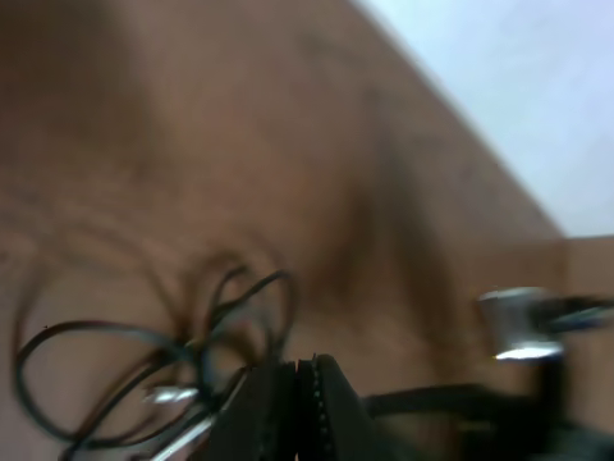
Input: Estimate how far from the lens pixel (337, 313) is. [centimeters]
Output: Maybe 39.5 centimeters.
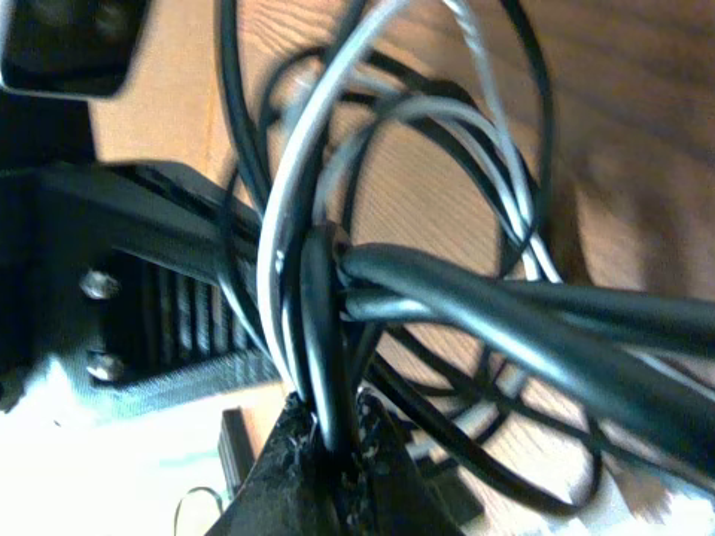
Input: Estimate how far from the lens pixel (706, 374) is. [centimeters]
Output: Maybe 12.8 centimeters.
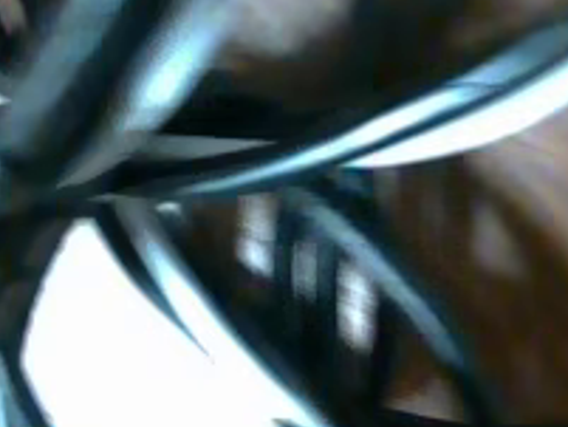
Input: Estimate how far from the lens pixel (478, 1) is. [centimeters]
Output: Maybe 11.5 centimeters.
